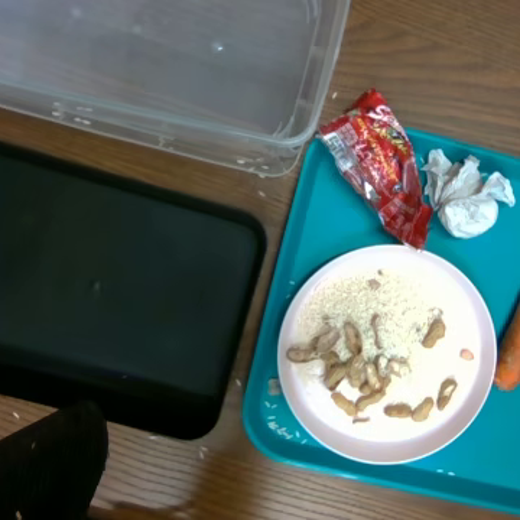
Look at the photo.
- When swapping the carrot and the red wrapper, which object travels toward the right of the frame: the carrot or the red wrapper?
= the red wrapper
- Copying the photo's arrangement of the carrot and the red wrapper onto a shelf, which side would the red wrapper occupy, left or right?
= left
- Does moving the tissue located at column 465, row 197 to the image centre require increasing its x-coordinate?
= no
